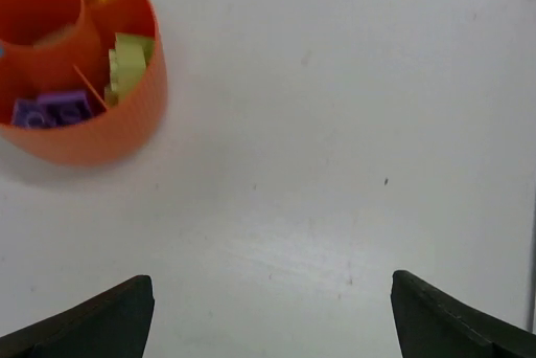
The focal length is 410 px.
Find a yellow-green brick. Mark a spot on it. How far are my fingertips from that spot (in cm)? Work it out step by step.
Where the fingertips would meet: pixel (271, 281), depth ≈ 14.9 cm
Yellow-green brick: pixel (130, 63), depth ≈ 28.8 cm
Ahead = object depth − fingertip depth = 28.8 − 14.9 = 13.9 cm
Right of the fingertips ≈ -10.5 cm
Down from the fingertips ≈ -13.5 cm
Straight-line distance = √(ahead² + right² + down²) = √(13.9² + (-10.5)² + (-13.5)²) = 22.0 cm
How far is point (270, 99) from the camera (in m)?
0.394
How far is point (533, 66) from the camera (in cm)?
44.9
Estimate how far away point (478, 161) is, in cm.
41.6
